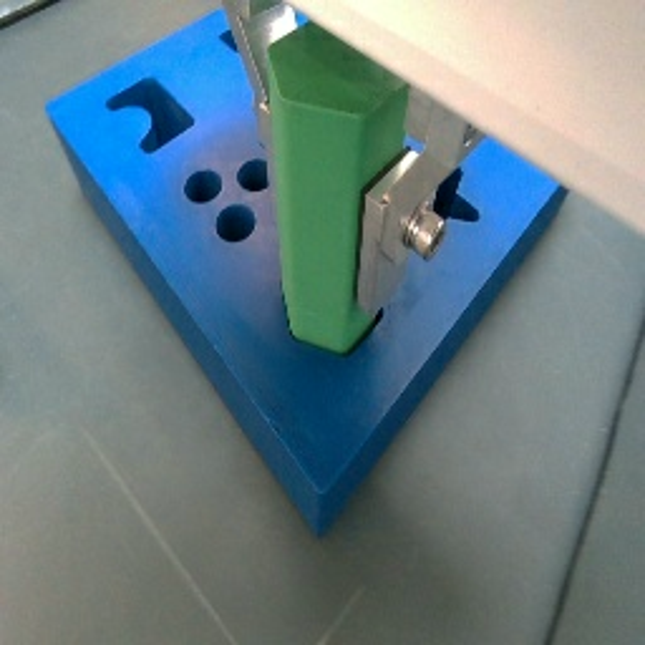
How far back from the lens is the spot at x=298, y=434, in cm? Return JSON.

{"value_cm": 14.0}

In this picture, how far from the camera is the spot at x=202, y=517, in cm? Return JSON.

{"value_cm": 17.6}

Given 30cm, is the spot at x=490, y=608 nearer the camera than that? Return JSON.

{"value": true}

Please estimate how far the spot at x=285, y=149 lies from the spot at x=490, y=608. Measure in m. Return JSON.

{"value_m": 0.159}

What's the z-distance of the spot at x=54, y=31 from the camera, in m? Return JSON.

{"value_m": 0.349}

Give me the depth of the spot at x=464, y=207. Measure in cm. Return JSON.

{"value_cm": 20.3}

